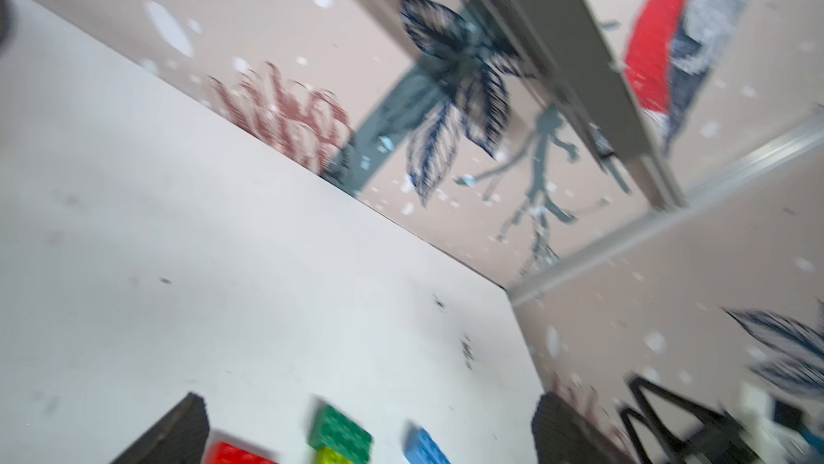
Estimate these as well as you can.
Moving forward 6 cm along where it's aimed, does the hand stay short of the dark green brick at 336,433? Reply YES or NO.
YES.
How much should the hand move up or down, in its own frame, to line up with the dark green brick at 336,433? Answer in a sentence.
The up/down offset of the dark green brick at 336,433 from the tool axis, in the gripper's own frame, is 23.0 cm down.
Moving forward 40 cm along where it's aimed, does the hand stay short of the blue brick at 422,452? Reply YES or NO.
NO.
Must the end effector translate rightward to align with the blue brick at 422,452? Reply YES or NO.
YES.
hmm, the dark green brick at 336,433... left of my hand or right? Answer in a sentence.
From the hand's current position, the dark green brick at 336,433 is to the left.
